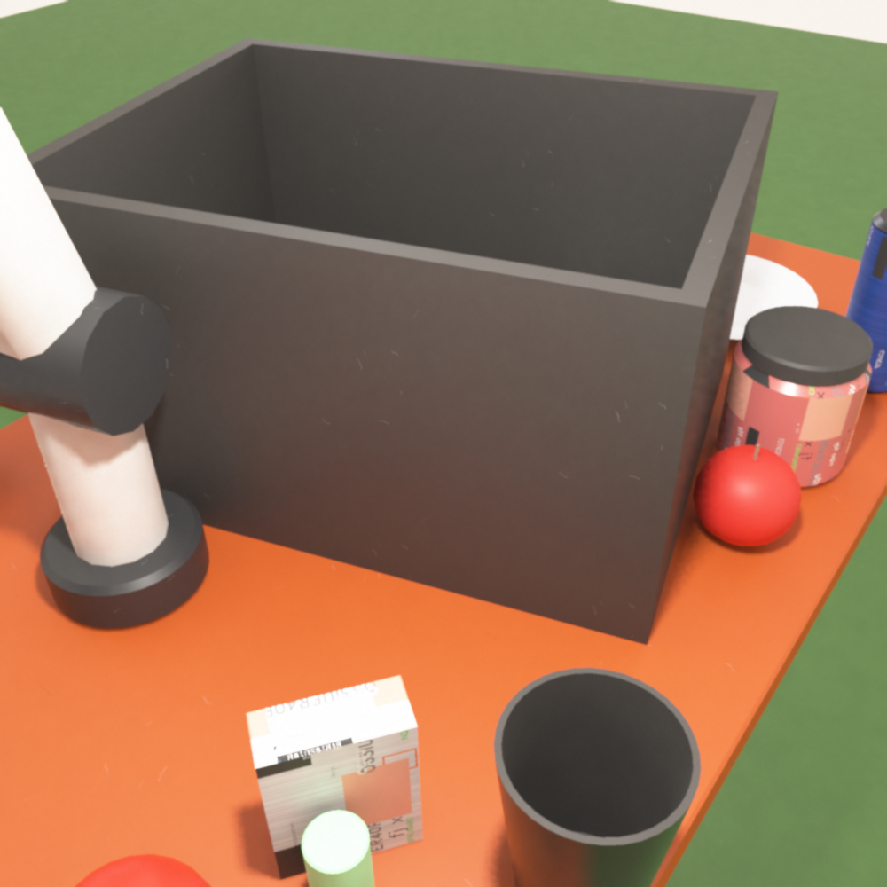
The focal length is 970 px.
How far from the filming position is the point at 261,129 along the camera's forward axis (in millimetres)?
778

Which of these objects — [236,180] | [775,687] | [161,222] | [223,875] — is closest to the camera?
[223,875]

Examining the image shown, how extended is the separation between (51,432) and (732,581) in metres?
0.40

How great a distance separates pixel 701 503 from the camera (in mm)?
600

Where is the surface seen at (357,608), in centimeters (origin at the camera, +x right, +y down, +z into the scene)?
(-5.2, 9.8, 57.8)

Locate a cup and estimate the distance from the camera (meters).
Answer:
[592, 779], 0.438 meters

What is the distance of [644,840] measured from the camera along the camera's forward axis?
34.7 cm

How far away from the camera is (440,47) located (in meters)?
4.39

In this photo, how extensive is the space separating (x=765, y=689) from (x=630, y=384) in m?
0.20

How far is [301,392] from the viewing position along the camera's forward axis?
534 millimetres

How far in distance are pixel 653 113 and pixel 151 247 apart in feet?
1.17

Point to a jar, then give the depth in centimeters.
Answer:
[797,388], 60.9 centimeters

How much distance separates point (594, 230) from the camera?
72.8 cm

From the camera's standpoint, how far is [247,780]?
1.599ft

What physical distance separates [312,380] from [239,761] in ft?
0.66

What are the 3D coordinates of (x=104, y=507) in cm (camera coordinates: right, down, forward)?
(-18.7, 3.5, 53.4)

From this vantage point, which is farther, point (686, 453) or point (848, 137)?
point (848, 137)

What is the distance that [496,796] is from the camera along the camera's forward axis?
478mm

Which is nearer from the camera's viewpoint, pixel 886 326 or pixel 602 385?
pixel 602 385
